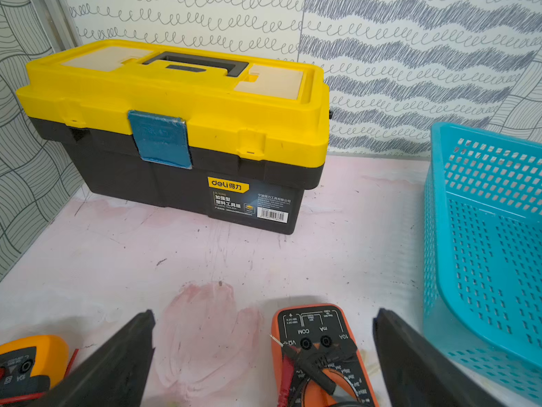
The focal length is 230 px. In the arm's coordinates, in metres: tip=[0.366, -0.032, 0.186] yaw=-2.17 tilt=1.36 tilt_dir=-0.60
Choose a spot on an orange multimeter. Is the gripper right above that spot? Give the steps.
Orange multimeter: at (312, 328)
Spot straight below the gripper: below the image
Error right in the image ≈ 0.048 m
Error up in the image ≈ 0.056 m
Image right, in the arm's axes = (cos(yaw), sin(yaw)) = (cos(-2.17), sin(-2.17)) = (-0.564, -0.826)
Image up, in the arm's axes = (-sin(yaw), cos(yaw)) = (0.826, -0.564)
Move = error right · image right + error up · image up = 0.048 · (-0.564, -0.826) + 0.056 · (0.826, -0.564) = (0.019, -0.071) m
Goal = tip + move = (0.366, -0.032) + (0.019, -0.071) = (0.385, -0.103) m
Length of the move = √(0.019² + (-0.071)²) = 0.073 m
Lined up (within 0.02 m)? 0.073 ≥ 0.02, so no
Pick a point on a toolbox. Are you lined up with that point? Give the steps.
Toolbox: at (192, 130)
Spot straight below the gripper: below the image
Error right in the image ≈ -0.074 m
Error up in the image ≈ 0.182 m
Image right, in the arm's axes = (cos(yaw), sin(yaw)) = (cos(-2.17), sin(-2.17)) = (-0.564, -0.826)
Image up, in the arm's axes = (-sin(yaw), cos(yaw)) = (0.826, -0.564)
Move = error right · image right + error up · image up = -0.074 · (-0.564, -0.826) + 0.182 · (0.826, -0.564) = (0.192, -0.042) m
Goal = tip + move = (0.366, -0.032) + (0.192, -0.042) = (0.558, -0.074) m
Length of the move = √(0.192² + (-0.042)²) = 0.197 m
Lined up (within 0.02 m)? 0.197 ≥ 0.02, so no
